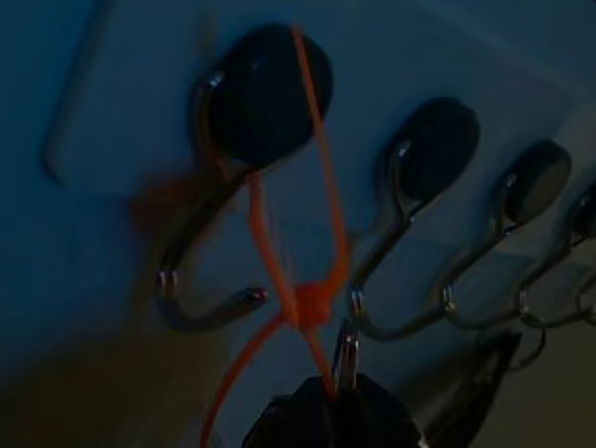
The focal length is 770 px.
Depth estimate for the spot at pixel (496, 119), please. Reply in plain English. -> Looks like 14.3 centimeters.
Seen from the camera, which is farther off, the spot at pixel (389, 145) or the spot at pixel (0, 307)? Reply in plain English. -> My answer is the spot at pixel (389, 145).
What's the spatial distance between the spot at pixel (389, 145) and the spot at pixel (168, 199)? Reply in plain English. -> The distance is about 4.1 centimeters.
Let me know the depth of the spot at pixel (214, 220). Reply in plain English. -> The spot at pixel (214, 220) sits about 11.0 centimeters away.
